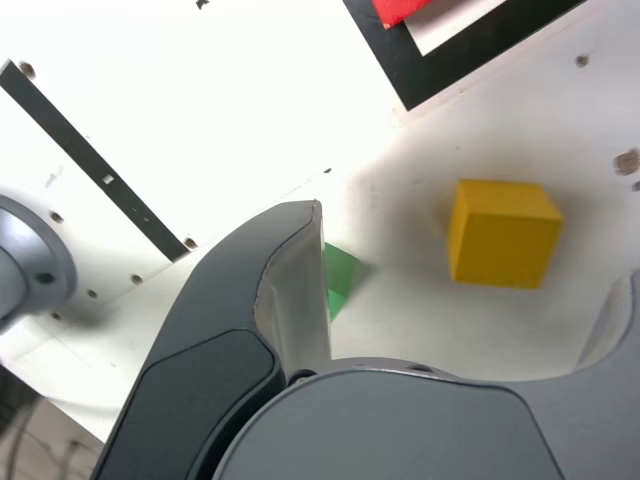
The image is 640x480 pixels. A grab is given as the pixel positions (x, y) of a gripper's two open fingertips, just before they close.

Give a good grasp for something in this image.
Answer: [[422, 252], [576, 188]]

